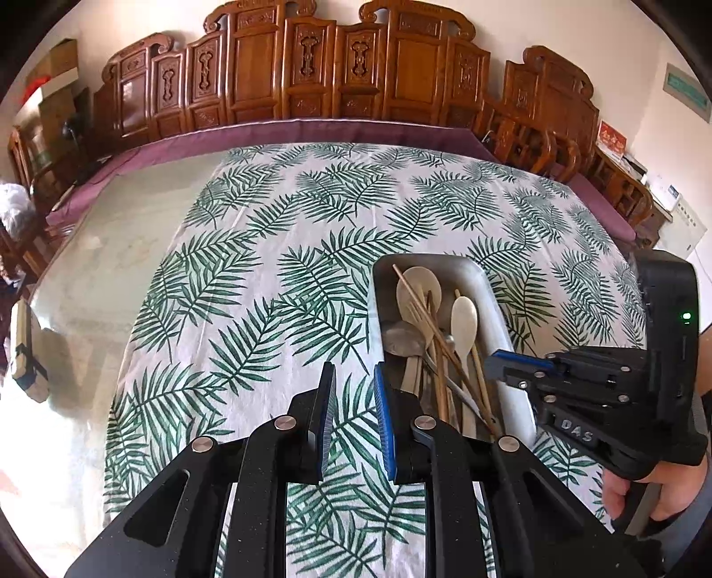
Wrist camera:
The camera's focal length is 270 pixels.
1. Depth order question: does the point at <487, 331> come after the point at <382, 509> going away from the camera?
yes
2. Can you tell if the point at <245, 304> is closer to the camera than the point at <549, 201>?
yes
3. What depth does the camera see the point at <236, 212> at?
Around 38.2 centimeters.
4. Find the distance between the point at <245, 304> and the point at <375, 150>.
Looks like 45.3 centimeters.
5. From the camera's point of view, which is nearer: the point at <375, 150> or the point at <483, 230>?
Pretty sure it's the point at <483, 230>.
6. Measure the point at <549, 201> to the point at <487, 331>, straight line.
It comes to 50.4 centimeters.
